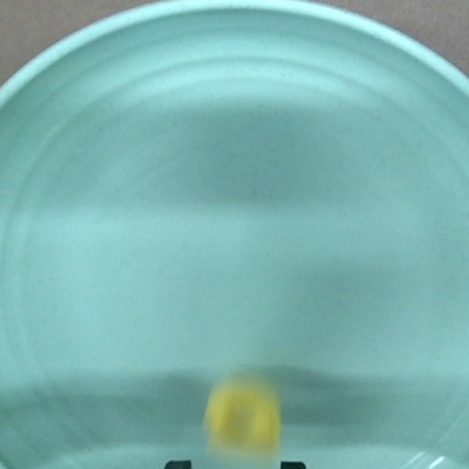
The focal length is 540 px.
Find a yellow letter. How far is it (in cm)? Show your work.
Position in the image: (240, 416)
Edges: (206, 413), (281, 423)
Apparent size = sqrt((281 - 206)^2 + (423 - 413)^2) = 76 px
Real size: about 2.8 cm
Distance from the camera = focal length * real size / apparent size = 540 * 2.8 / 76 = 19.9 cm
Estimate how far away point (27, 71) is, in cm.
13.6
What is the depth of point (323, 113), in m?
0.161
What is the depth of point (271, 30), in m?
0.140
